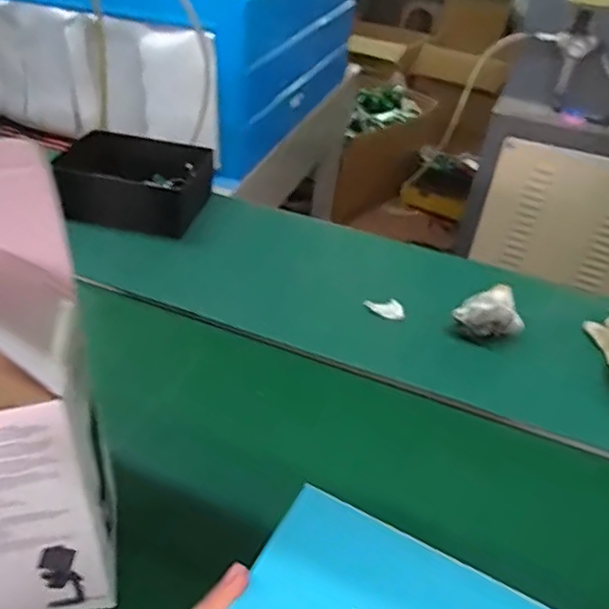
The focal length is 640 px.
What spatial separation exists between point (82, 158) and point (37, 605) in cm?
77.8

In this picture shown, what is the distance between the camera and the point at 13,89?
1484 mm

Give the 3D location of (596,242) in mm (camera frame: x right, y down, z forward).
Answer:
(785, -169, 1814)

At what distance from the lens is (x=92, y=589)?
1.606 ft

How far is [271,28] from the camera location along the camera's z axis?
1564mm

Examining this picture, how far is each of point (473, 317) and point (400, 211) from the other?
2.115m

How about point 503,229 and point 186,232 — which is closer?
point 186,232

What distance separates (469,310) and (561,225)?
3.551 feet

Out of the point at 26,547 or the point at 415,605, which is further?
the point at 26,547

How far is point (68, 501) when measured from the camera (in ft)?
1.416

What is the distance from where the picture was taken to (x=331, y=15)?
178.2cm

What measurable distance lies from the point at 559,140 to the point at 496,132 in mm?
159

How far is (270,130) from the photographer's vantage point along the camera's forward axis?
1.596 meters

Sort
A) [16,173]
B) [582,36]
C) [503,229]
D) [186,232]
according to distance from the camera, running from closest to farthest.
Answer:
[16,173] → [186,232] → [582,36] → [503,229]

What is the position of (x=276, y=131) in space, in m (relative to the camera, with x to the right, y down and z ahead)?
(-0.074, -0.440, 1.624)

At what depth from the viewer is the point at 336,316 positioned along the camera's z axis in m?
0.904

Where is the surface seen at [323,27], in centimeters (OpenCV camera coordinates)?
(4.9, -75.7, 176.2)

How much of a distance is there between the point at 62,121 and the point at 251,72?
1.566ft

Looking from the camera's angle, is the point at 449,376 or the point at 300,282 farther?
the point at 300,282

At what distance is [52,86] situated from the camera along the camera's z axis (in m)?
1.473

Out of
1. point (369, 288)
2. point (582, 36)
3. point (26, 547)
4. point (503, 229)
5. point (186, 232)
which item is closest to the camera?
point (26, 547)

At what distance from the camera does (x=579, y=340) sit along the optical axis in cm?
89.6

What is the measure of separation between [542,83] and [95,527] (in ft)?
5.627
